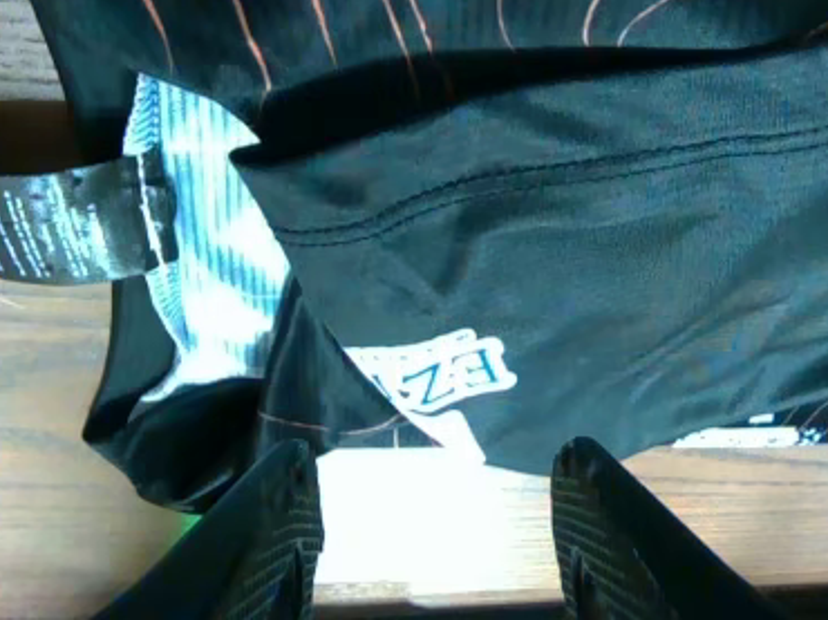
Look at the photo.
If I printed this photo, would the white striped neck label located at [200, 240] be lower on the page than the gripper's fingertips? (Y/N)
N

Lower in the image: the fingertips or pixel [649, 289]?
The fingertips

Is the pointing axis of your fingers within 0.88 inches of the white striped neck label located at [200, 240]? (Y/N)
N

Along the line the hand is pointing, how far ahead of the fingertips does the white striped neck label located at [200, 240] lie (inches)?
Around 2.6 inches

